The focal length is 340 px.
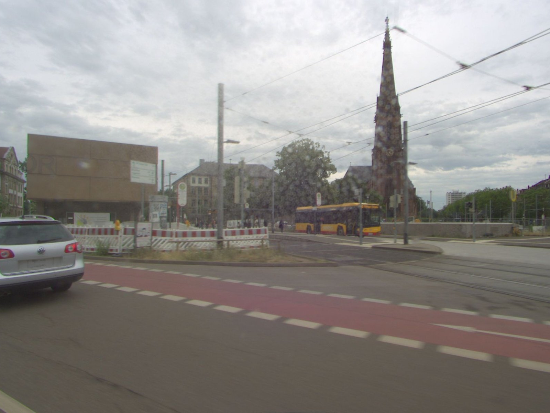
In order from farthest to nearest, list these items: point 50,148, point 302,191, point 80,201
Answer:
point 302,191, point 80,201, point 50,148

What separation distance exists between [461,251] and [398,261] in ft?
21.4

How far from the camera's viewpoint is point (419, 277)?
29.4ft

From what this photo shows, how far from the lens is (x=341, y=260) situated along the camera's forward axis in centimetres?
1300

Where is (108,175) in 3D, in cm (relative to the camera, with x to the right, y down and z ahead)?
(-1359, -241, 2853)

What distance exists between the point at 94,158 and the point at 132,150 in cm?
286

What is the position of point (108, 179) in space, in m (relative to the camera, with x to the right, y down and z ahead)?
(-13.60, -2.12, 28.53)

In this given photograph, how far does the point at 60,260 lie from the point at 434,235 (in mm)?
33099

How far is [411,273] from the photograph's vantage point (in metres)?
9.73

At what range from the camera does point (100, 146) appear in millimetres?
28351

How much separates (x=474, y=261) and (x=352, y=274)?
6.61 meters

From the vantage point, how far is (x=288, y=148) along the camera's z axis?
78.4 metres

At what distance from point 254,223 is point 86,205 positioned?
17233mm

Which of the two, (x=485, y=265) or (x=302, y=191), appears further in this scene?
(x=302, y=191)

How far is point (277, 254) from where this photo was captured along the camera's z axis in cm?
1320

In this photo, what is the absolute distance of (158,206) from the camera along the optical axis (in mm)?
21065

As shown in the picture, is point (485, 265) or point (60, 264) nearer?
point (60, 264)

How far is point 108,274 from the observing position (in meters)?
8.90

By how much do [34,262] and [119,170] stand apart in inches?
994

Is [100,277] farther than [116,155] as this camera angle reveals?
No

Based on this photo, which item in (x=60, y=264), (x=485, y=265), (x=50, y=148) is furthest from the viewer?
(x=50, y=148)

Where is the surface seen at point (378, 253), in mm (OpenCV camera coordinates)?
(5113, 2203, 16303)

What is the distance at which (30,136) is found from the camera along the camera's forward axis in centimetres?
2647
